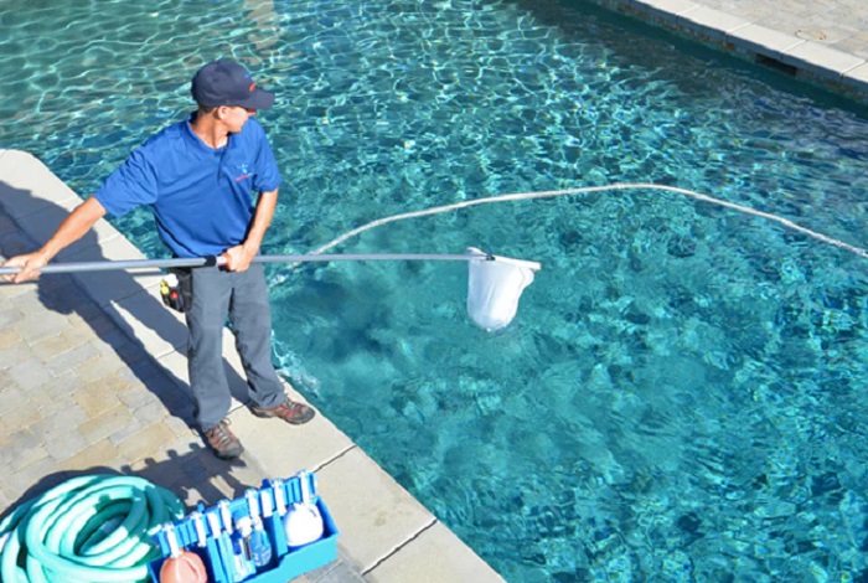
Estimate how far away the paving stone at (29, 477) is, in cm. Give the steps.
Endpoints: (0, 475), (59, 470)
Physical size ≈ 30.2 cm
Apparent size = √((59 − 0)² + (475 − 470)²) = 59 px
Focal length ≈ 870 px
Distance = focal length × physical size ÷ apparent size = 870 × 30.2 ÷ 59 = 445.3 cm
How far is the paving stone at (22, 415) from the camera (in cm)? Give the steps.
Endpoints: (0, 418), (39, 418)
Physical size ≈ 21.7 cm
Apparent size = 39 − 0 = 39 px
Distance = focal length × physical size ÷ apparent size = 870 × 21.7 ÷ 39 = 484.1 cm
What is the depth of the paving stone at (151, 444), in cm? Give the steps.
Endpoints: (123, 458), (168, 426)
Physical size ≈ 28.9 cm
Apparent size = √((168 − 123)² + (458 − 426)²) = 55 px
Distance = focal length × physical size ÷ apparent size = 870 × 28.9 ÷ 55 = 457.1 cm
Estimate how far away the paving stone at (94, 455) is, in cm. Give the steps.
Endpoints: (64, 461), (118, 456)
Physical size ≈ 27.9 cm
Apparent size = √((118 − 64)² + (461 − 456)²) = 54 px
Distance = focal length × physical size ÷ apparent size = 870 × 27.9 ÷ 54 = 449.5 cm
